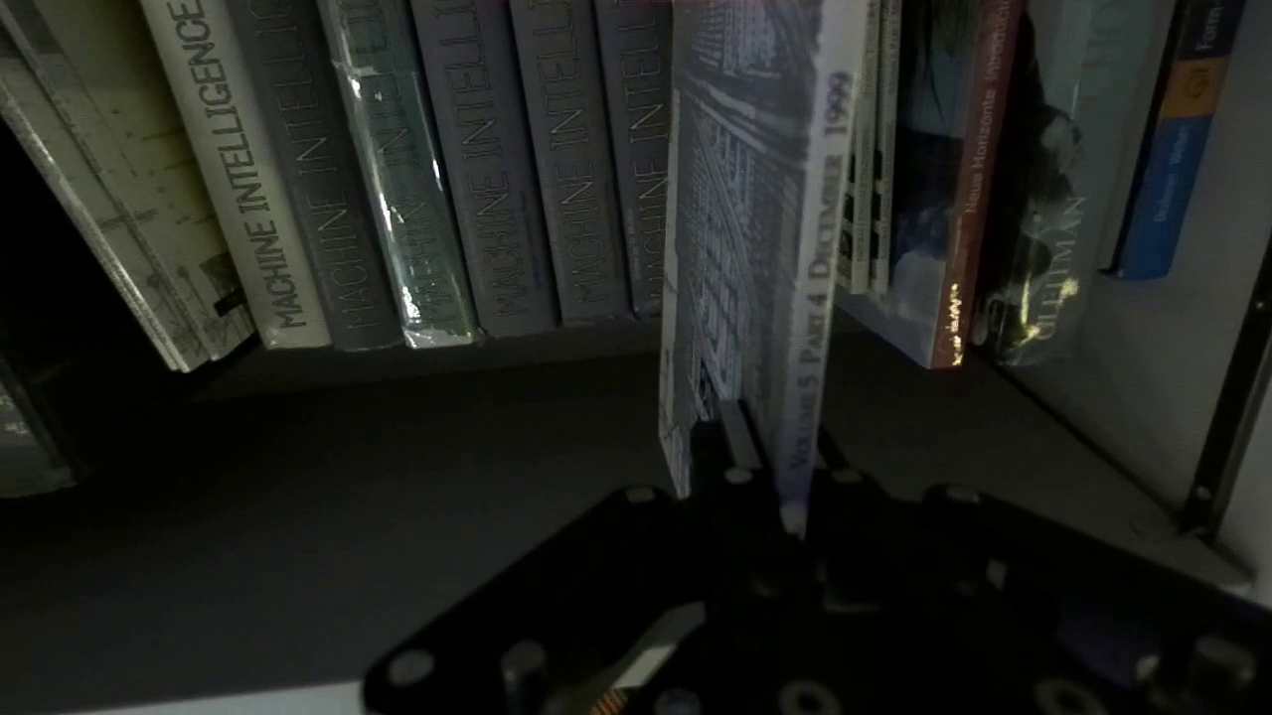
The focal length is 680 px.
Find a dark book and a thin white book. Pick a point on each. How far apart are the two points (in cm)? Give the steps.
Dark book: pixel (571, 127), depth: about 33.5 cm
Thin white book: pixel (201, 53), depth: about 31.8 cm
Difference across the image: about 17.4 cm
Depth difference = 33.5 - 31.8 = 1.7 cm
Total distance = sqrt(difference across the image^2 + depth difference^2) = sqrt(17.4^2 + 1.7^2) = 17.5 cm
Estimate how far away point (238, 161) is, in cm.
34.0
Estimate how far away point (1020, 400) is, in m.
0.46
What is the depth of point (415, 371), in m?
0.57
